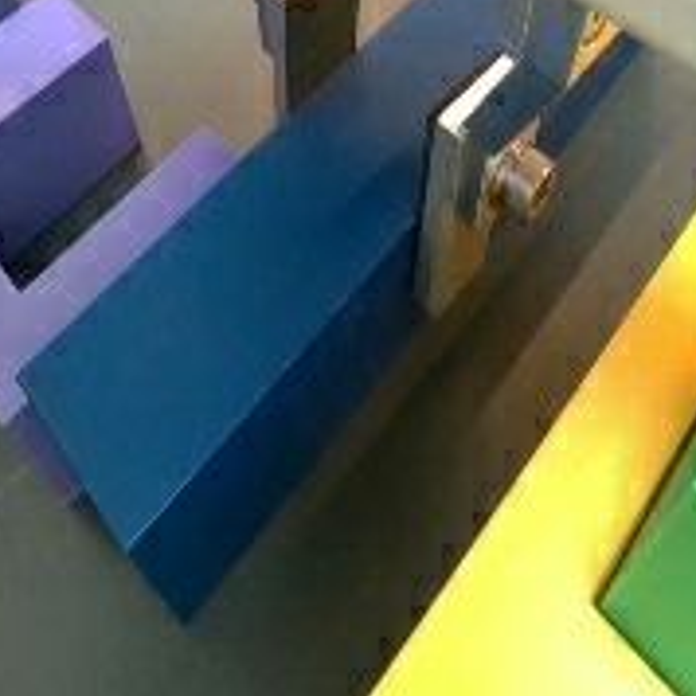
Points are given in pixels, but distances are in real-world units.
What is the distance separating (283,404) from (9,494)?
69 millimetres

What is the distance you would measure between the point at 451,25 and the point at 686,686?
138mm

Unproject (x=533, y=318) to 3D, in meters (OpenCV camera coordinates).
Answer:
(0.047, -0.006, 0.155)

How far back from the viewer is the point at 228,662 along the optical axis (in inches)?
4.87

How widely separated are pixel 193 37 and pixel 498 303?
5.09 inches

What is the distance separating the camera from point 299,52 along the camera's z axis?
152 mm

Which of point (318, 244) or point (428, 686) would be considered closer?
point (428, 686)

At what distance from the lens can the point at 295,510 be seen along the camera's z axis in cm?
13.6

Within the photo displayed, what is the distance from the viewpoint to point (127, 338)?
0.124 metres

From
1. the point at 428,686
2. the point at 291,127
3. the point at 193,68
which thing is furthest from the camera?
the point at 193,68

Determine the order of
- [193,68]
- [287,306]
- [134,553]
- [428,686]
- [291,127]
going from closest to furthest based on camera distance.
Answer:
[428,686] → [134,553] → [287,306] → [291,127] → [193,68]

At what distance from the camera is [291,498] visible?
138 millimetres

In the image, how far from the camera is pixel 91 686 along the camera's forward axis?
4.84 inches

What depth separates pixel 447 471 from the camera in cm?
13.9

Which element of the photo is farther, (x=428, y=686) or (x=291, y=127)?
(x=291, y=127)

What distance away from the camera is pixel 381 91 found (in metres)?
0.156

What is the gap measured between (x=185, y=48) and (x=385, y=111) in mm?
91

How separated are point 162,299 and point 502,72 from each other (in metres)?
0.079

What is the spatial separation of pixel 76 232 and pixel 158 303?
0.064m

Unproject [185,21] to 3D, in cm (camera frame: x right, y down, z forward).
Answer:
(-5.8, -8.7, 21.4)

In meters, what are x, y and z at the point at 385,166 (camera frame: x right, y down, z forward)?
(0.009, -0.032, 0.145)

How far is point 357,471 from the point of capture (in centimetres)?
14.0

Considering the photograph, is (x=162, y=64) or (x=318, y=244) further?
(x=162, y=64)
